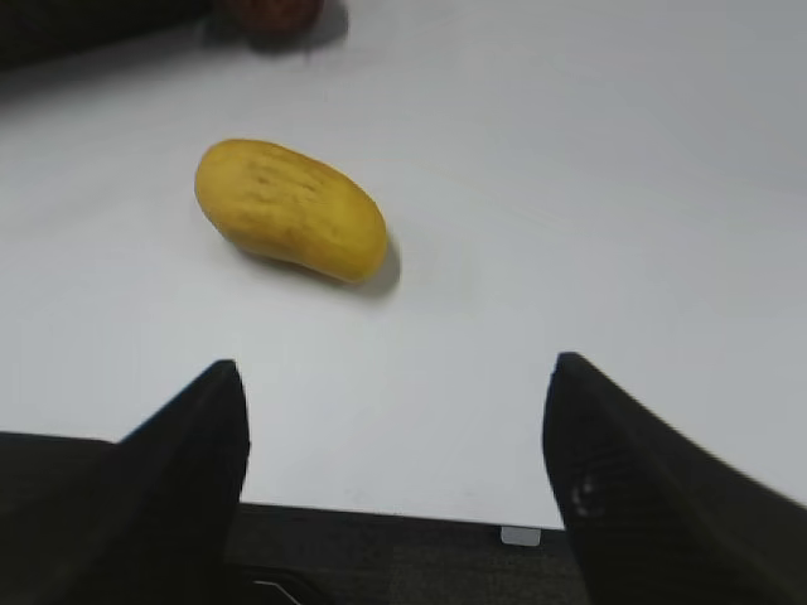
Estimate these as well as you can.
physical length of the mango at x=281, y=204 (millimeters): 106
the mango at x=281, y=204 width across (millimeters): 56
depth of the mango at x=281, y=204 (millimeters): 316
